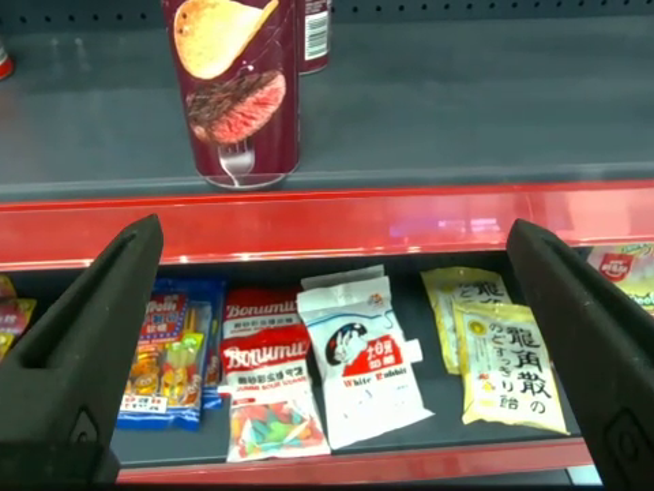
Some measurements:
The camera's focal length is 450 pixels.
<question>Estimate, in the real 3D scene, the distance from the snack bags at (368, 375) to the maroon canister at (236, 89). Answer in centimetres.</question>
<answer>47.0 centimetres.</answer>
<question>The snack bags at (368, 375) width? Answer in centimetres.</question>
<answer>12.4 centimetres.</answer>
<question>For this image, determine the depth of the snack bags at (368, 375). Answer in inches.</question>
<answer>23.6 inches.</answer>
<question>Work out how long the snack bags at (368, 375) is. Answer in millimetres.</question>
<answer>240 millimetres.</answer>
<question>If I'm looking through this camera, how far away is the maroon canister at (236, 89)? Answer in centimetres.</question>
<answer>22.0 centimetres.</answer>
